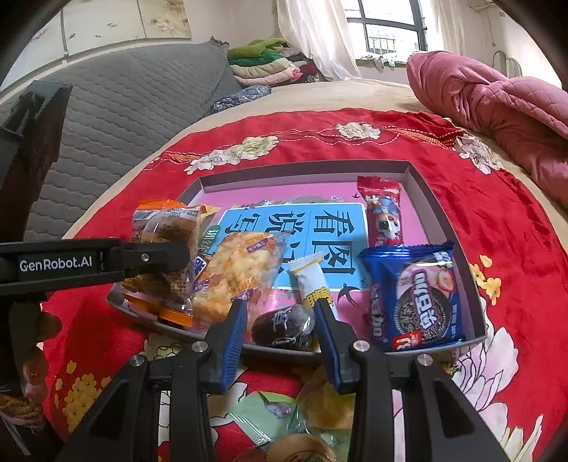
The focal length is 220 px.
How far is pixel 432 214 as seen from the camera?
0.564 ft

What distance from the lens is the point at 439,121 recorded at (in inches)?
12.63

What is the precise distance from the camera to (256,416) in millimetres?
107

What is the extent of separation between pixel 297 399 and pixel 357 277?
0.340 ft

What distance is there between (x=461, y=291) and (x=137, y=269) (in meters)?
0.21

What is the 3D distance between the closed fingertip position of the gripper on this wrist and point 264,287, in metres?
0.03

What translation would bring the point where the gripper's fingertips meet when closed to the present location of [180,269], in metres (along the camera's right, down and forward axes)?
(-0.071, -0.022, 0.010)

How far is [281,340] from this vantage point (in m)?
0.11

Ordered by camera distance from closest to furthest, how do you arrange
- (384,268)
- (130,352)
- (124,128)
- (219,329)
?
(219,329), (384,268), (130,352), (124,128)

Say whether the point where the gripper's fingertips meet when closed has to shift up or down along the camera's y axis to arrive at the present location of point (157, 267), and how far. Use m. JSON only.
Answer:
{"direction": "up", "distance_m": 0.025}

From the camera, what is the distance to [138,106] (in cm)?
60.7

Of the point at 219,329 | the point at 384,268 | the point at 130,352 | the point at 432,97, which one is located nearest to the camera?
the point at 219,329

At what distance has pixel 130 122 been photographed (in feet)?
1.93

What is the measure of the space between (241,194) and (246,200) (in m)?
0.02

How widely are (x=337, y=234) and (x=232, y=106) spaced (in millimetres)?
1153

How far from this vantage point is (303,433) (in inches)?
3.35

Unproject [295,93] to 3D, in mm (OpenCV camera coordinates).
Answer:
(77, -825, 945)

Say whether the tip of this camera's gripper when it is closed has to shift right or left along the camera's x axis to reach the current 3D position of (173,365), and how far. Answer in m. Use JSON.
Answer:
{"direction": "left", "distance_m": 0.042}

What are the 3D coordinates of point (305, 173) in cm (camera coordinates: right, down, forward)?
(3.1, -9.8, 27.3)

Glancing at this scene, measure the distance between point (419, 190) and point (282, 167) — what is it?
0.18m

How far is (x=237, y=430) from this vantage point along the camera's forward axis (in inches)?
3.96

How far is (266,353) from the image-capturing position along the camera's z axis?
0.11 metres

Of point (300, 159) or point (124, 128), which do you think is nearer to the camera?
point (300, 159)

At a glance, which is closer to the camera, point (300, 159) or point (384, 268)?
point (384, 268)

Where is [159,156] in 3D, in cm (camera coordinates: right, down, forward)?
(-35.4, -26.6, 51.9)

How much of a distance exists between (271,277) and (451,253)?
0.428ft

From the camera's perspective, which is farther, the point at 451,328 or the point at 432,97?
the point at 432,97
